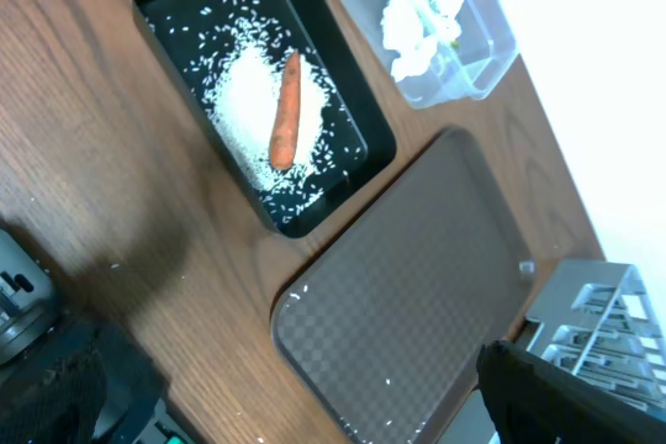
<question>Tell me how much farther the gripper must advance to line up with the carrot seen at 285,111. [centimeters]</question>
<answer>about 34.2 cm</answer>
